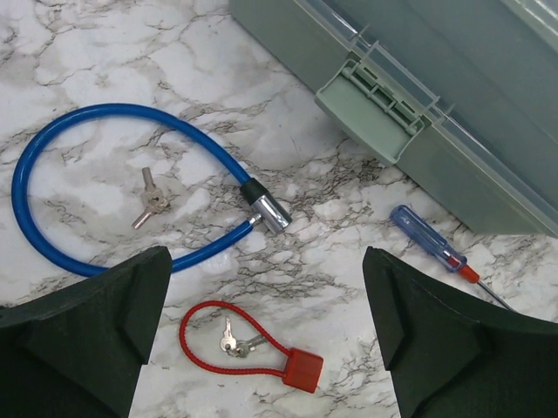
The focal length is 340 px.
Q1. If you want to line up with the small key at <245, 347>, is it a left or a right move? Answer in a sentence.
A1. I'm going with left.

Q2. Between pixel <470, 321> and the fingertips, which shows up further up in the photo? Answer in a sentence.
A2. The fingertips are further up in the photo.

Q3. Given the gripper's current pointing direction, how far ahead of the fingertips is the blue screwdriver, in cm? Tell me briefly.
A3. Looks like 14.9 centimeters.

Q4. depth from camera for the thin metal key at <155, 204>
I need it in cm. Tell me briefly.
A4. Estimated at 33.8 centimeters.

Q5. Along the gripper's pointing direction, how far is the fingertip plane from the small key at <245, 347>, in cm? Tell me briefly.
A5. The small key at <245, 347>: 3.1 centimeters.

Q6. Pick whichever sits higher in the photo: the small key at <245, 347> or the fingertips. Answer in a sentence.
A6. The fingertips are higher in the photo.

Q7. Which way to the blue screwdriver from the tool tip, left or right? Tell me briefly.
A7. Right, I think.

